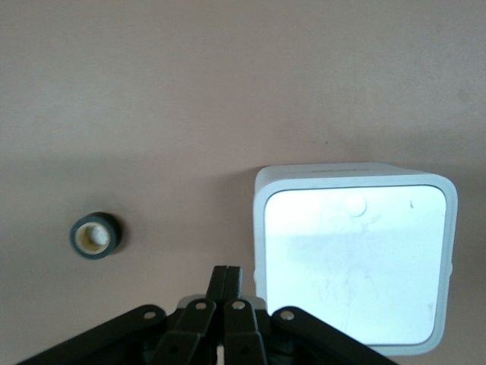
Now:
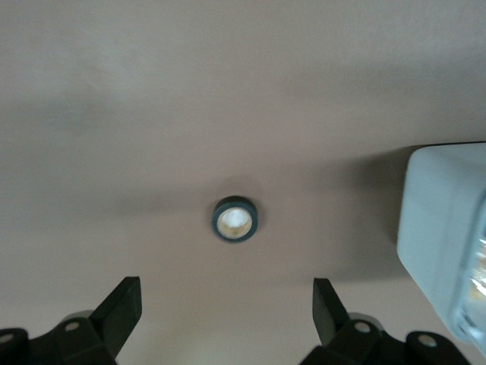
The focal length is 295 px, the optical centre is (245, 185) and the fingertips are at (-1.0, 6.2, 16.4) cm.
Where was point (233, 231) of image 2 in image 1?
[92, 247]
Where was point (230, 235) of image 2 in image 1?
[88, 250]
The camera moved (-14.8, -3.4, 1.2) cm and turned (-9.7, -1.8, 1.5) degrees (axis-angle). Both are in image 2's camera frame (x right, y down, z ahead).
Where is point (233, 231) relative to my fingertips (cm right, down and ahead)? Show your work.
Match in image 1: (92, 247)
Lens distortion: small
With the camera's turn undone = (92, 247) rotated by (9.7, 1.8, -1.5) degrees = (108, 199)
Disparity in x = 108 - 233 = -125 px
Pixels from centre = 108 - 245 = -137 px
Depth = (focal length * move right - pixels from centre * move ahead) / disparity = (295 * (-14.8) - (-137) * 1.2) / (-125) = (-4366 - (-164.4)) / (-125) = -4201.6 / (-125) = 33.6 cm
Right of the camera = (x - centre x) * depth / focal length = (233 - 245) * 33.6 / 295 = -1.4 cm
Down from the camera = (y - centre y) * depth / focal length = (231 - 185) * 33.6 / 295 = 5.2 cm
From the fingertips = (right, down, depth) - fingertips = (-1.4, 5.2, 33.6) - (-1.0, 6.2, 16.4) = (-0.4, -1.0, 17.2) cm
Between the fingers? no
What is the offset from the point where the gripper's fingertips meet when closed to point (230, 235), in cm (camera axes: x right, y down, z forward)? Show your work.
Match in image 1: (88, 250)
Lens distortion: small
With the camera's turn undone = (88, 250) rotated by (9.7, 1.8, -1.5) degrees = (104, 202)
Disparity in x = 104 - 230 = -126 px
Pixels from centre = 104 - 245 = -141 px
Depth = (focal length * move right - pixels from centre * move ahead) / disparity = (295 * (-14.8) - (-141) * 1.2) / (-126) = (-4366 - (-169.2)) / (-126) = -4196.8 / (-126) = 33.3 cm
Right of the camera = (x - centre x) * depth / focal length = (230 - 245) * 33.3 / 295 = -1.7 cm
Down from the camera = (y - centre y) * depth / focal length = (235 - 185) * 33.3 / 295 = 5.6 cm
From the fingertips = (right, down, depth) - fingertips = (-1.7, 5.6, 33.3) - (-1.0, 6.2, 16.4) = (-0.7, -0.6, 16.9) cm
Between the fingers? no
